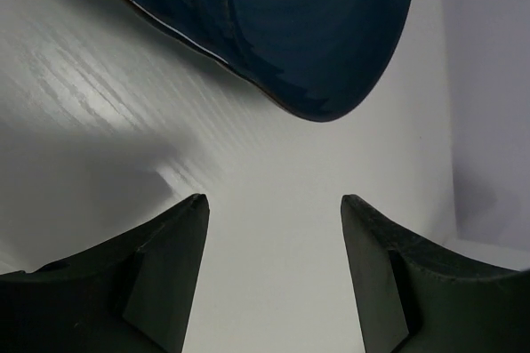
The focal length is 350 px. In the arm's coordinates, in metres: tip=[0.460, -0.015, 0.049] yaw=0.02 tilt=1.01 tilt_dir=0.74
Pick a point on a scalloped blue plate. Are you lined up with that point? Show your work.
Scalloped blue plate: pixel (301, 19)
Going straight down, the gripper lands at: (217, 181)
Error right in the picture ≈ 0.041 m
Error up in the picture ≈ 0.076 m
Picture right, in the arm's axes = (cos(yaw), sin(yaw)) = (cos(0.02), sin(0.02)) = (1.000, 0.020)
Picture up, in the arm's axes = (-sin(yaw), cos(yaw)) = (-0.020, 1.000)
Move = error right * picture right + error up * picture up = 0.041 * (1.000, 0.020) + 0.076 * (-0.020, 1.000) = (0.039, 0.077) m
Target = tip + move = (0.460, -0.015) + (0.039, 0.077) = (0.499, 0.062) m
Length of the move = sqrt(0.039^2 + 0.077^2) = 0.086 m
Lined up (within 0.02 m)? 0.086 >= 0.02, so no
